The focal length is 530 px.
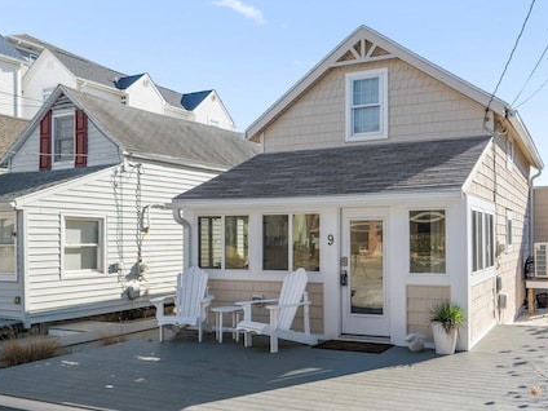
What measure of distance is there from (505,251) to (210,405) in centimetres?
748

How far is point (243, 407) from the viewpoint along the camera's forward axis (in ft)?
16.9

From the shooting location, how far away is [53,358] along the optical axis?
7802 millimetres

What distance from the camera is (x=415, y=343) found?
7.32m

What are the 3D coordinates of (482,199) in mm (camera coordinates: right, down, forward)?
(3364, -95, 8374)

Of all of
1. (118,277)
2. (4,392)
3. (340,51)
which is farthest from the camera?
(118,277)

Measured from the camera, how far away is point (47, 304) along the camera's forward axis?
1138 cm

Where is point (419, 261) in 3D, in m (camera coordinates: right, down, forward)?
(2.13, 0.82, 7.68)

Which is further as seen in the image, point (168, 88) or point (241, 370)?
point (168, 88)

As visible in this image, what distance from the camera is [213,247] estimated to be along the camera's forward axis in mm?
9549

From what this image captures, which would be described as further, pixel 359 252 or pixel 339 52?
pixel 339 52

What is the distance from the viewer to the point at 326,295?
8.39 m

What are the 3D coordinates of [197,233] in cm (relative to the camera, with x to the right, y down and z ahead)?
(-136, 50, 965)

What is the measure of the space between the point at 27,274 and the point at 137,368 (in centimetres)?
522

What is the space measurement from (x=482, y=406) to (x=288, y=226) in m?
4.54

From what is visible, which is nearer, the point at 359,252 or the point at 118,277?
the point at 359,252

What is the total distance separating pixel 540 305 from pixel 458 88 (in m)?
7.58

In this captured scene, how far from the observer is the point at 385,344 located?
25.8ft

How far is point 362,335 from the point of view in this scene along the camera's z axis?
323 inches

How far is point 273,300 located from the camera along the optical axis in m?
8.71

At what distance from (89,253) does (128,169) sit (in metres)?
2.25

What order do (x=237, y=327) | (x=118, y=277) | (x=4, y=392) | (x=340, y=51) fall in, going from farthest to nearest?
(x=118, y=277)
(x=340, y=51)
(x=237, y=327)
(x=4, y=392)

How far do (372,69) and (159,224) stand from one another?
7.28 metres
